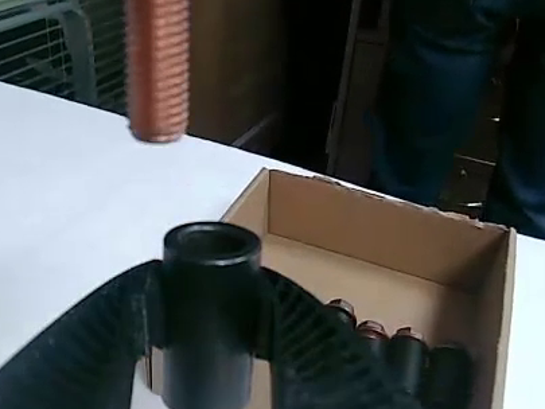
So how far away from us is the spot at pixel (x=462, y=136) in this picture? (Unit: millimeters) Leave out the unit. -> 893
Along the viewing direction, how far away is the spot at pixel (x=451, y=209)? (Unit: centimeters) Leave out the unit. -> 126.9
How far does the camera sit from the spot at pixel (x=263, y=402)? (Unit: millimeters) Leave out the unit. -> 278
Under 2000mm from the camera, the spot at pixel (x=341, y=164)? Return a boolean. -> true
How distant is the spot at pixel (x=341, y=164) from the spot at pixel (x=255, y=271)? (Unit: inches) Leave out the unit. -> 47.8
